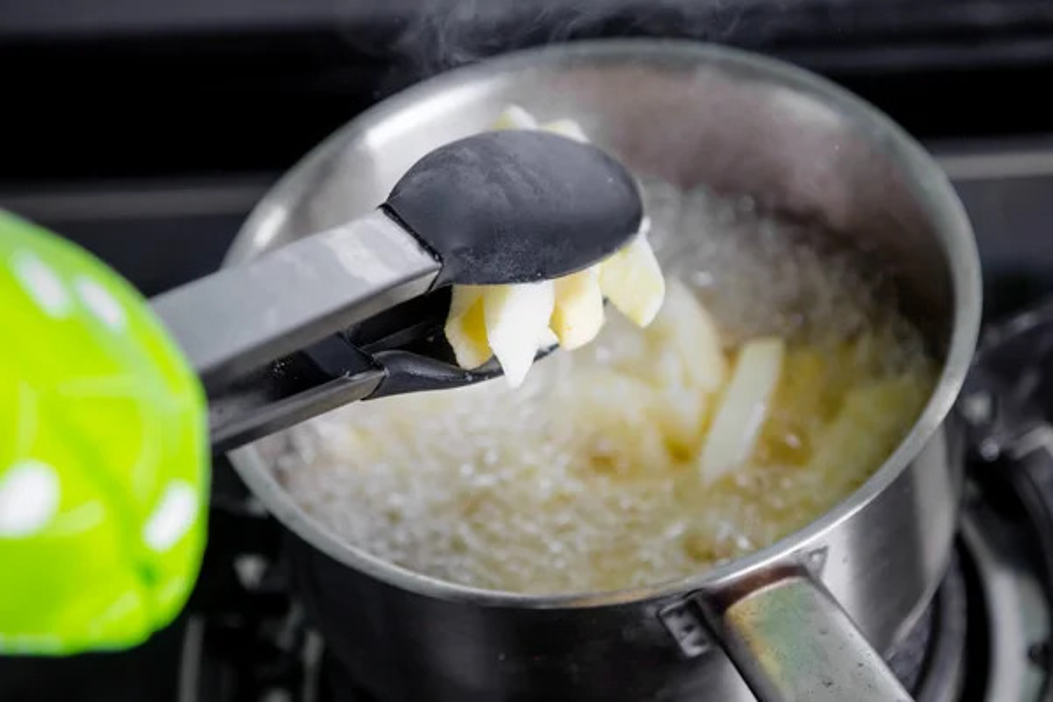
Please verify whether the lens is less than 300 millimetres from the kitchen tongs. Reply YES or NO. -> NO
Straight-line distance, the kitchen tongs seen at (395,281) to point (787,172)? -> distance from the kitchen tongs seen at (395,281) to point (787,172) is roughly 196 millimetres
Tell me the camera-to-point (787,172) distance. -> The distance between the lens and point (787,172) is 592 millimetres.
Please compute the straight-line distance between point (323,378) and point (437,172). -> Straight-line distance, point (323,378) to point (437,172): 57 millimetres.
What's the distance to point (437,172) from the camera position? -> Measured from the camera, point (437,172) is 469 millimetres away.
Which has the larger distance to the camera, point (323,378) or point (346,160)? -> Of point (323,378) and point (346,160), the one farther from the camera is point (346,160).
